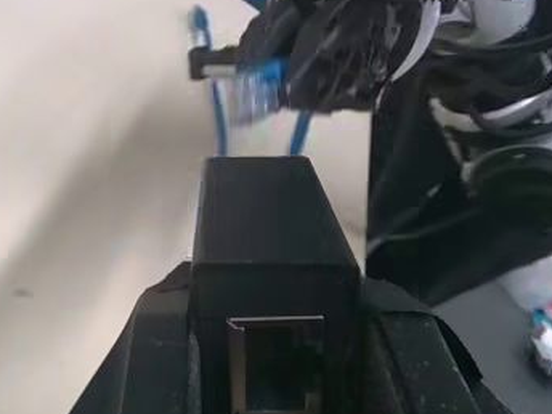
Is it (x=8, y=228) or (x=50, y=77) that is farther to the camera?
(x=50, y=77)

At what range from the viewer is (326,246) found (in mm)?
82

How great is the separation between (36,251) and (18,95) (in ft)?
0.338

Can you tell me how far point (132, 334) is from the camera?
7.3 cm

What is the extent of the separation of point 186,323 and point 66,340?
17.1cm

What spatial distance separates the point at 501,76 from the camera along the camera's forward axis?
1.175 feet

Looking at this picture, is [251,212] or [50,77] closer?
[251,212]

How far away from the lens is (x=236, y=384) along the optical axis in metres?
0.076

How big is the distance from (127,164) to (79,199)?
0.155 ft

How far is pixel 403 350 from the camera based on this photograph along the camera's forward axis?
0.234 feet

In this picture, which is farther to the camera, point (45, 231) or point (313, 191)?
point (45, 231)

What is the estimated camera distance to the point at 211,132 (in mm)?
408

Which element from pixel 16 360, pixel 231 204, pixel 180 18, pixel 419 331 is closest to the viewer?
pixel 419 331

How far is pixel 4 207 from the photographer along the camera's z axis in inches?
9.99

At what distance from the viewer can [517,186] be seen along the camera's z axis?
0.382 metres

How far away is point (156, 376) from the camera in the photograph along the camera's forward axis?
66mm

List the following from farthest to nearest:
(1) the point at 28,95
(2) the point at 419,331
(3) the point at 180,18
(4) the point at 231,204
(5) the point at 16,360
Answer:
(3) the point at 180,18 → (1) the point at 28,95 → (5) the point at 16,360 → (4) the point at 231,204 → (2) the point at 419,331

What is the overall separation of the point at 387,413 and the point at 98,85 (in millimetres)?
331

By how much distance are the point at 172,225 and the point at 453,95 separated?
0.173m

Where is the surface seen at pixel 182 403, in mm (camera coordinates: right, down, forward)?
(-9, 20, 62)

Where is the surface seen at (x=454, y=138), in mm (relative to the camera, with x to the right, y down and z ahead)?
(105, -40, 389)

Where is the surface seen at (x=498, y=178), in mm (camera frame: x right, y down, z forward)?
(128, -16, 383)

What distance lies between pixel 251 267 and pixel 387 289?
0.79 inches
